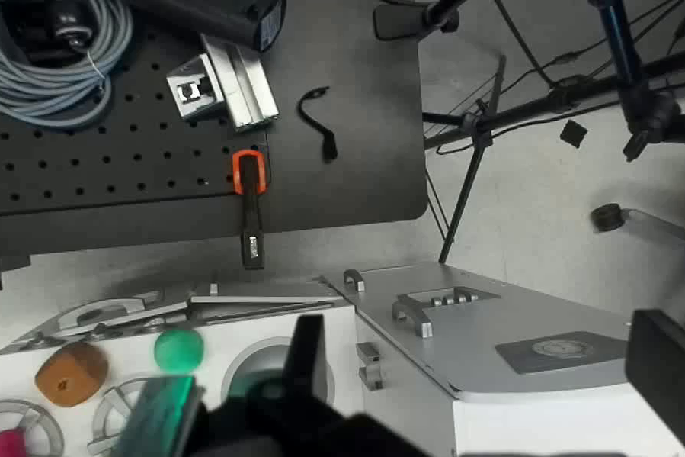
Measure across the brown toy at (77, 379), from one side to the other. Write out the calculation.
Physical size ≈ 6.9 cm
Edge pixels: (54, 353), (92, 395)
Size in the image = √((92 - 54)² + (395 - 353)²) = 57 px
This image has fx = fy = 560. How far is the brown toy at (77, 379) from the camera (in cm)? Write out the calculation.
Distance = focal length × physical size / size in the image = 560 × 6.9 / 57 = 67.8 cm
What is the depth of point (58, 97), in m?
0.47
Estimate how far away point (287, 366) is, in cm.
12.7
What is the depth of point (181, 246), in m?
1.18
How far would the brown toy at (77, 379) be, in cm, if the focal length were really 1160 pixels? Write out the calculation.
Distance = focal length × physical size / size in the image = 1160 × 6.9 / 57 = 140.4 cm
